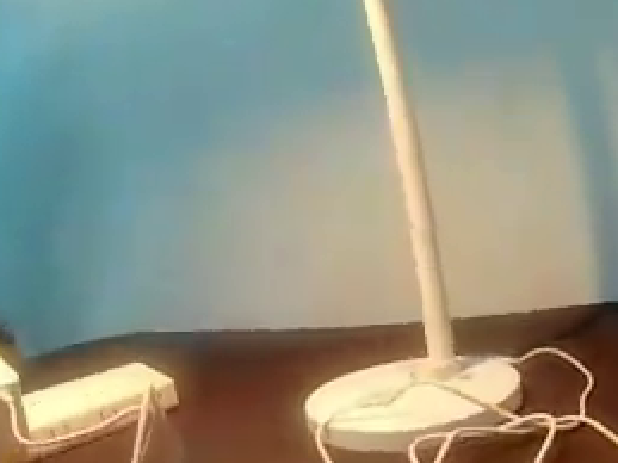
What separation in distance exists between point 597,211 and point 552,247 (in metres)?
0.071

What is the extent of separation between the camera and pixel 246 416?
1.177 feet

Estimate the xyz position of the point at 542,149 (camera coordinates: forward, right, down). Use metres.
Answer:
(0.546, 0.275, -0.101)

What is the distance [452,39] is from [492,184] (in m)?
0.196

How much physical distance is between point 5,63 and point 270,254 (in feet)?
3.995

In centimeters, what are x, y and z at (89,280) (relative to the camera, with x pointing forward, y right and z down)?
(110.5, -51.7, 10.8)

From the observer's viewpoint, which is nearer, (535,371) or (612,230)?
(535,371)

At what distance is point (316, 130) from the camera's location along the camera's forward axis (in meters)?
0.743

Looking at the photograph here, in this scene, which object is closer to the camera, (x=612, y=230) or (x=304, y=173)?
(x=612, y=230)

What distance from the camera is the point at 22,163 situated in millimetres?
1283

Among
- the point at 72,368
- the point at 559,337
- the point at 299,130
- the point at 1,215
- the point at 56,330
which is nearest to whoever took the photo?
the point at 559,337

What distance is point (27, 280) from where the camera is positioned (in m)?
1.309

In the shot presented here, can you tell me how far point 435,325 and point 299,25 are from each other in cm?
57.8

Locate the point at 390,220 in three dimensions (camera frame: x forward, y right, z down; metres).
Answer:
(0.688, 0.111, -0.015)

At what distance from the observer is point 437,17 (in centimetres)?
60.9

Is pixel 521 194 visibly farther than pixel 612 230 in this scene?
Yes

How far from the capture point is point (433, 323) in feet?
1.110

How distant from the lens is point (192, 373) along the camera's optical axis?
1.768ft

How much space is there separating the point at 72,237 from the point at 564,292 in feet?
3.480

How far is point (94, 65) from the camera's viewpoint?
105.3 centimetres

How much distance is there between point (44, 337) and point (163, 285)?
604mm

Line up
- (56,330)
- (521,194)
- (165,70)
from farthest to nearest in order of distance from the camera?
(56,330), (165,70), (521,194)

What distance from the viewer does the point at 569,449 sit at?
8.24 inches
